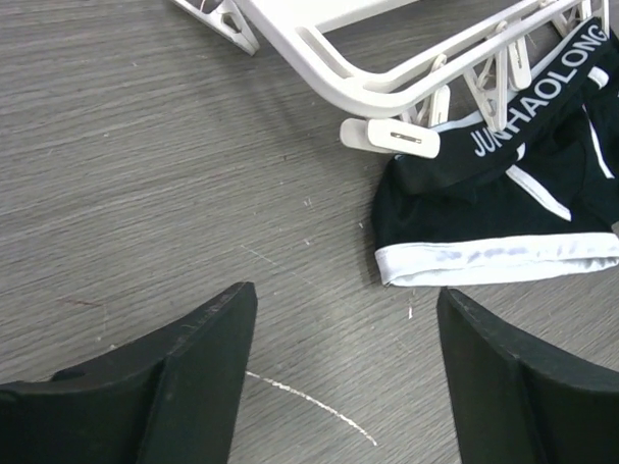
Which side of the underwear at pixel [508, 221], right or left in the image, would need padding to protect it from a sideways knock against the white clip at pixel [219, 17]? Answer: Left
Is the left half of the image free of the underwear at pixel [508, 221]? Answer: Yes
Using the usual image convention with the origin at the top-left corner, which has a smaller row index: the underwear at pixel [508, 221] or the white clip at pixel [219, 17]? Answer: The white clip
